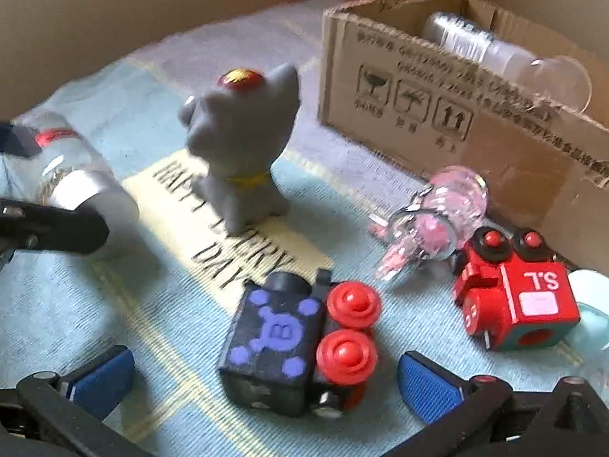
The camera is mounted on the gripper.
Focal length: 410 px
(1) Working leftmost-first in the camera view, which should be grasped before the other, the black toy train or the bottle at (562, 80)?
Solution: the black toy train
(2) If a loop walks image rows from top to bottom, which of the bottle at (562, 80) or the black toy train does it hit first?
Solution: the bottle
(3) Reading the image from left to right, which do you come to first, the grey cat figurine or the bottle at (562, 80)?
Solution: the grey cat figurine
(4) Scanning this photo from bottom to top, which of the black toy train or the bottle at (562, 80) do you reach last?
Solution: the bottle
(5) If depth keying removed only the more distant of the black toy train and the bottle at (562, 80), would the bottle at (562, 80) stay in the picture?
Solution: no
(6) Could the gripper sweep through the whole right half of the photo and hit the part of the cardboard box at (541, 149)?
Solution: yes
